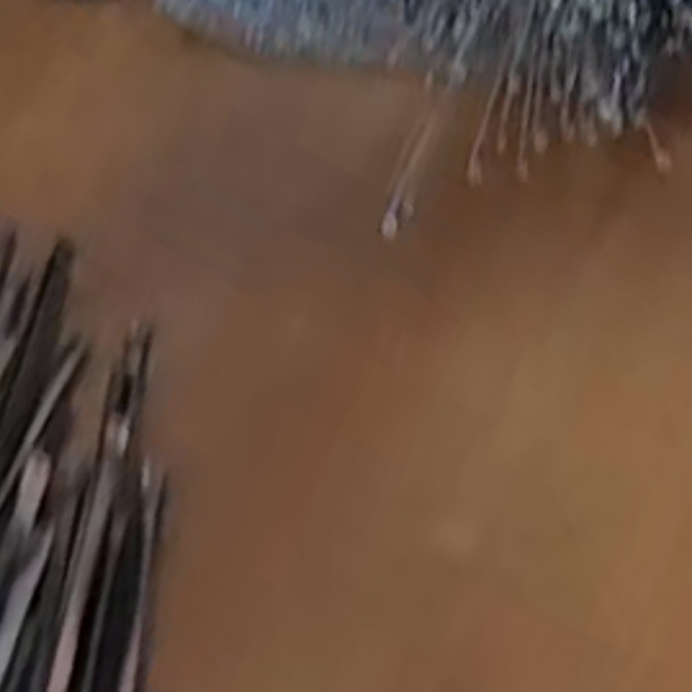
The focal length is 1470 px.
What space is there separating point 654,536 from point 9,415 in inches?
5.49

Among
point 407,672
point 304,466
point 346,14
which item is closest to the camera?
point 407,672

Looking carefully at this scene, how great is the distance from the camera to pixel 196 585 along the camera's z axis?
0.989 feet

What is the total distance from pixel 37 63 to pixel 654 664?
0.25m

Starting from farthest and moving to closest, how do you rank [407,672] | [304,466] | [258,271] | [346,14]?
[346,14], [258,271], [304,466], [407,672]

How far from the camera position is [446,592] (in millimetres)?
298

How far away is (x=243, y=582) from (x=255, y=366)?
53 mm

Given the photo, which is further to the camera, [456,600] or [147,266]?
[147,266]

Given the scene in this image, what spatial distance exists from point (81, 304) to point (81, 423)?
0.04 metres

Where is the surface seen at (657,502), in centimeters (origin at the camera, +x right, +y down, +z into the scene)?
(6.4, 3.2, 30.5)

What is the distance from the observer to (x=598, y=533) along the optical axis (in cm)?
30.3

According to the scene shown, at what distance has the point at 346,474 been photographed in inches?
12.40

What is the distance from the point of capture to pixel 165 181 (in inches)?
15.24

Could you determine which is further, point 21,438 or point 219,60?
point 219,60

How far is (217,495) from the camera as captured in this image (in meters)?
0.32

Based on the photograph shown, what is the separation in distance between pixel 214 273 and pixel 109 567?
84 millimetres

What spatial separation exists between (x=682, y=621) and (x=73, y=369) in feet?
0.48

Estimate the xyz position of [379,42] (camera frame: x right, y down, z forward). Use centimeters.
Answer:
(0.9, -8.3, 39.9)

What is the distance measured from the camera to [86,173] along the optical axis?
1.282ft

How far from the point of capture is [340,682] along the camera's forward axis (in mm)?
287

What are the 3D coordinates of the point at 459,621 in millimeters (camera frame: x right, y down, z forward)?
(22, 53, 294)

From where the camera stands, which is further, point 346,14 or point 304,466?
point 346,14

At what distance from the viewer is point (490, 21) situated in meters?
0.36
